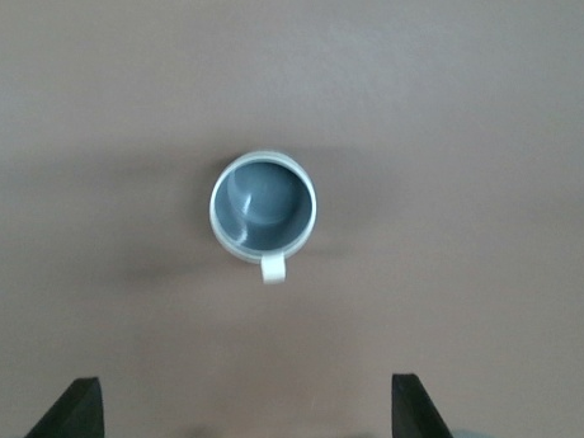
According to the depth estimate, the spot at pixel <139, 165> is four hundred fifty-nine millimetres from the camera.
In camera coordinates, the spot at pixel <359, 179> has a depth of four hundred sixty-eight millimetres.
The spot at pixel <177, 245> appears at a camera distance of four hundred seventy-six millimetres.
